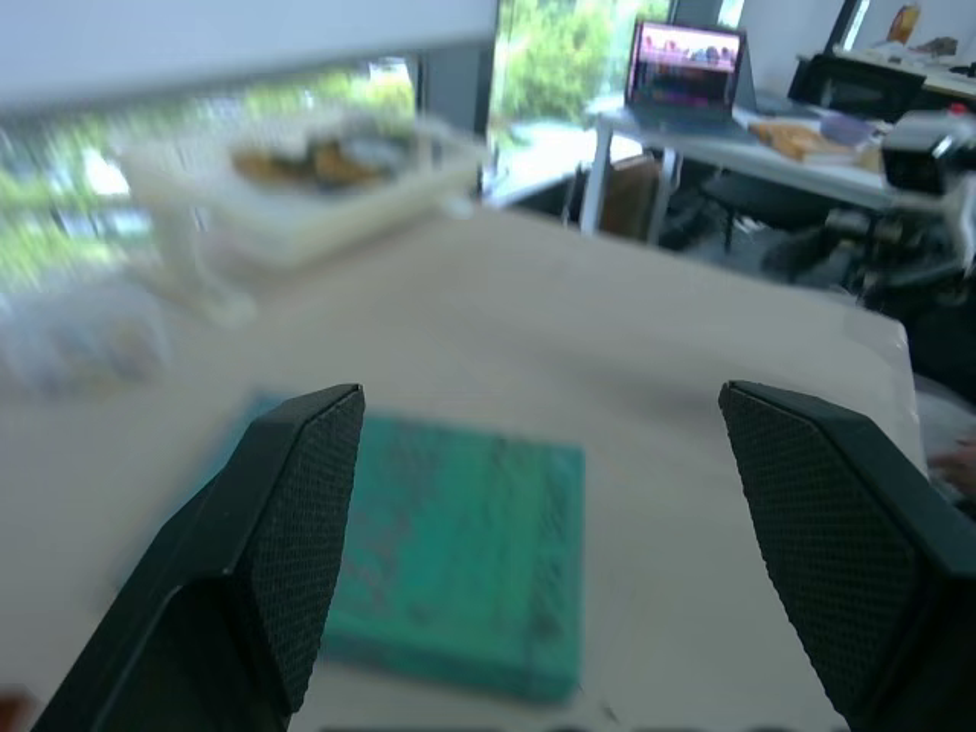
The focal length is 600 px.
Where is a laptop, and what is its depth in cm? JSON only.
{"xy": [690, 63], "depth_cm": 128.8}
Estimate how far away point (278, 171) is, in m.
0.580
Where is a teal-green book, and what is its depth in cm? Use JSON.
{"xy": [444, 569], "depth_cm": 29.7}
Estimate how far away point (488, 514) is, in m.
0.330
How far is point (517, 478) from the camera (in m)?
0.355
